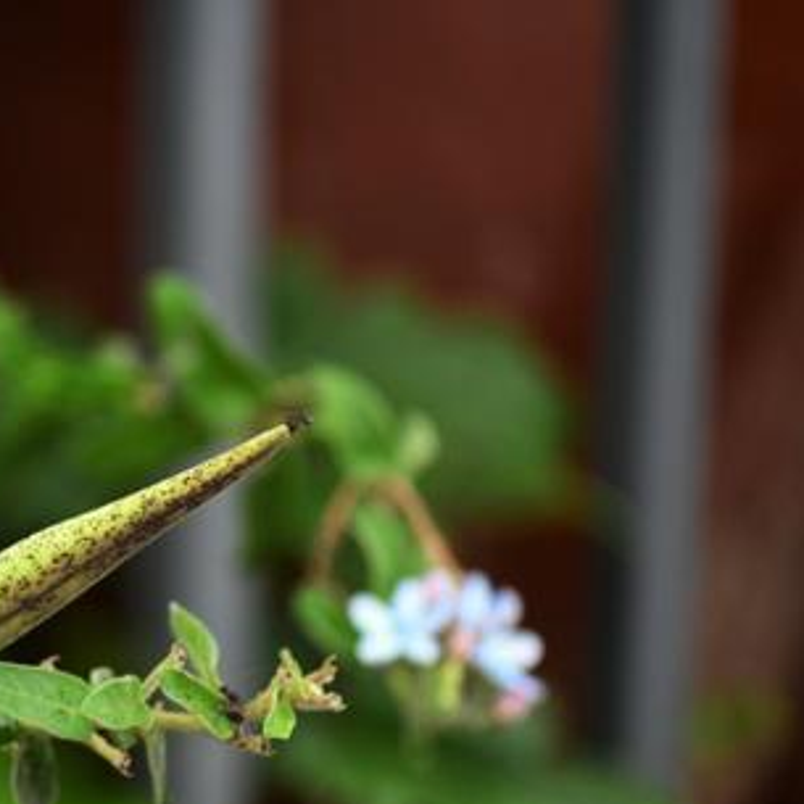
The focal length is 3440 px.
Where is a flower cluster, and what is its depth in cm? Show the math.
Position in the image: (454, 633)
Edges: (351, 599), (536, 662)
Size in pixels = sqrt((536 - 351)^2 + (662 - 599)^2) = 195 px
Physical size: about 5.0 cm
Depth = focal length * physical size / size in pixels = 3440 * 5.0 / 195 = 88.2 cm
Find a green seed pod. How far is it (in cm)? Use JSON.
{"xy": [48, 573], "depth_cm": 66.5}
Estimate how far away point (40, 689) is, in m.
0.680
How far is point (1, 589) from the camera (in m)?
0.671
